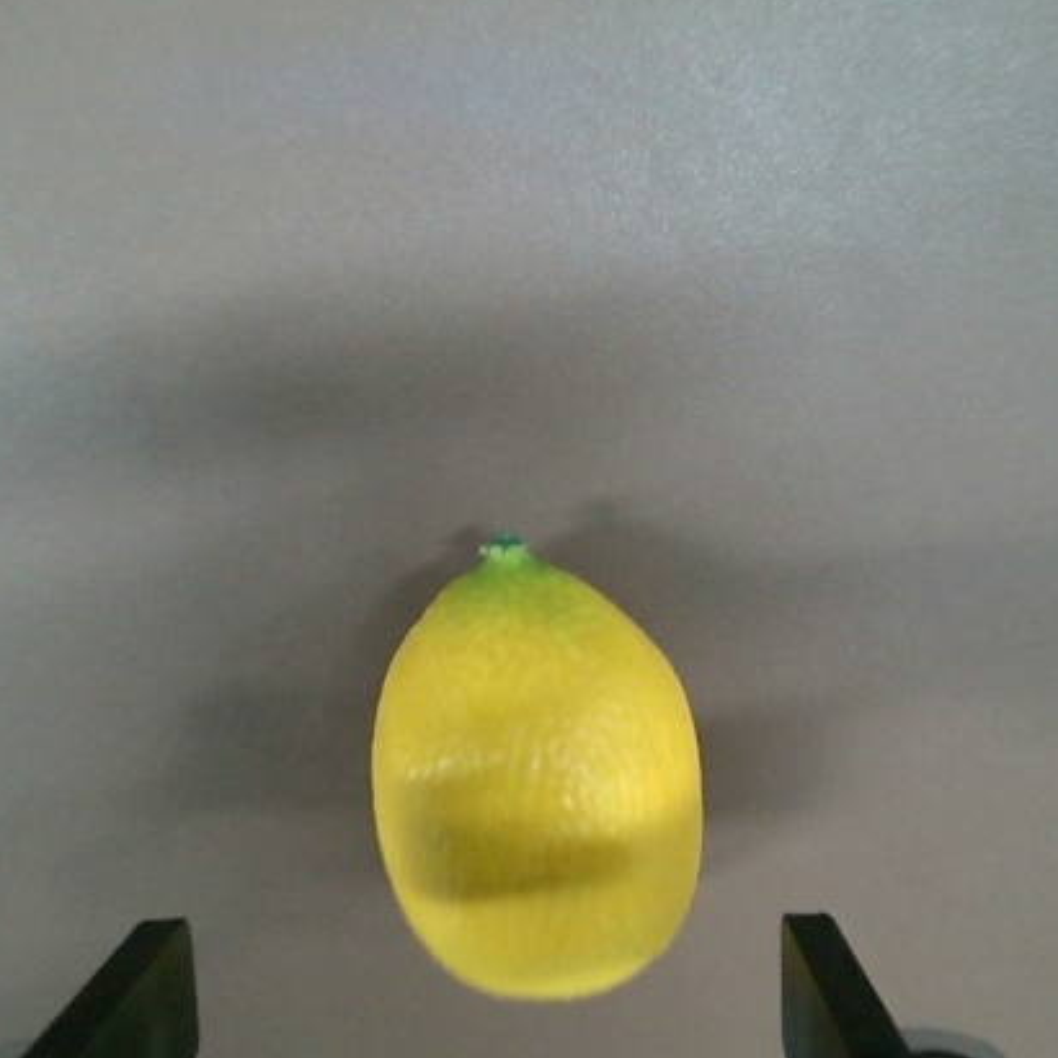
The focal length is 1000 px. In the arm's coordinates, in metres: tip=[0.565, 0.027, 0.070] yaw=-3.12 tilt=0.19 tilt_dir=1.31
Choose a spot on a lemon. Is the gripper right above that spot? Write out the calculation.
Lemon: at (538, 785)
Spot straight below the gripper: (497, 884)
Gap right in the image ~ 0.007 m
Gap up in the image ~ 0.019 m
Image right, in the arm's axes = (cos(yaw), sin(yaw)) = (cos(-3.12), sin(-3.12)) = (-1.000, -0.022)
Image up, in the arm's axes = (-sin(yaw), cos(yaw)) = (0.022, -1.000)
Move = gap right * image right + gap up * image up = 0.007 * (-1.000, -0.022) + 0.019 * (0.022, -1.000) = (-0.007, -0.019) m
Target = tip + move = (0.565, 0.027) + (-0.007, -0.019) = (0.558, 0.008) m
Distance to move = sqrt((-0.007)**2 + (-0.019)**2) = 0.02025 m
Lined up (within 0.02 m)? 0.02025 >= 0.02, so no
